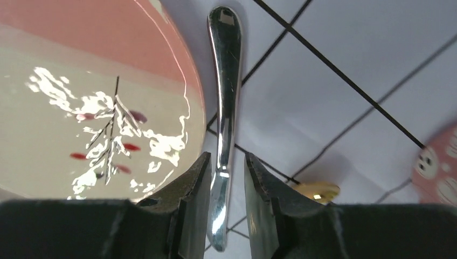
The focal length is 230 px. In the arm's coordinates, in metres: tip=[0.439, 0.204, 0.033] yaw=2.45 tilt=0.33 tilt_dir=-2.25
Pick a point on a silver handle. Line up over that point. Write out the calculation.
Silver handle: at (224, 26)
Going straight down, the gripper lands at: (228, 139)
Error right in the picture ≈ -0.002 m
Error up in the picture ≈ 0.074 m
Picture right, in the arm's axes = (cos(yaw), sin(yaw)) = (cos(2.45), sin(2.45)) = (-0.770, 0.638)
Picture up, in the arm's axes = (-sin(yaw), cos(yaw)) = (-0.638, -0.770)
Move = error right × picture right + error up × picture up = -0.002 × (-0.770, 0.638) + 0.074 × (-0.638, -0.770) = (-0.046, -0.058) m
New position = tip + move = (0.439, 0.204) + (-0.046, -0.058) = (0.393, 0.146) m
Length of the move = √((-0.046)² + (-0.058)²) = 0.074 m
Already lined up (within 0.02 m)? 0.074 ≥ 0.02, so no
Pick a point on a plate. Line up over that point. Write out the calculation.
Plate: at (102, 110)
Going straight down, the gripper lands at: (228, 139)
Error right in the picture ≈ -0.081 m
Error up in the picture ≈ 0.024 m
Picture right, in the arm's axes = (cos(yaw), sin(yaw)) = (cos(2.45), sin(2.45)) = (-0.770, 0.638)
Picture up, in the arm's axes = (-sin(yaw), cos(yaw)) = (-0.638, -0.770)
Move = error right × picture right + error up × picture up = -0.081 × (-0.770, 0.638) + 0.024 × (-0.638, -0.770) = (0.047, -0.070) m
New position = tip + move = (0.439, 0.204) + (0.047, -0.070) = (0.486, 0.134) m
Length of the move = √(0.047² + (-0.070)²) = 0.084 m
Already lined up (within 0.02 m)? 0.084 ≥ 0.02, so no
